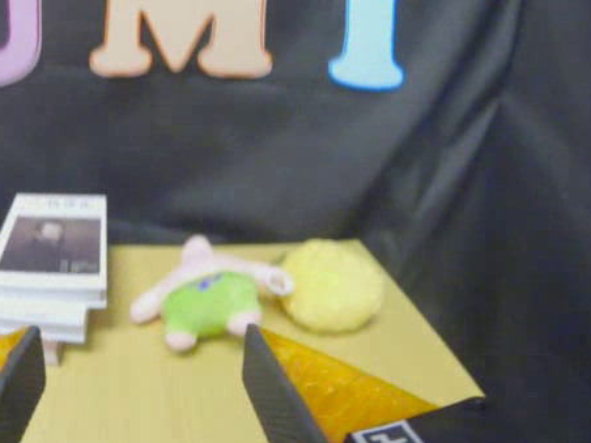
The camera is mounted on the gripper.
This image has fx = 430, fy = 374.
The image puts the spot at x=489, y=34 at a depth of 946 millimetres.
The image puts the yellow fluffy ball at x=332, y=284 at a depth of 639 millimetres.
The image puts the spot at x=117, y=103 at a depth of 741 millimetres.
The image puts the spot at x=301, y=154 at a depth of 914 millimetres.
The image puts the spot at x=123, y=362 at a depth of 516 millimetres.
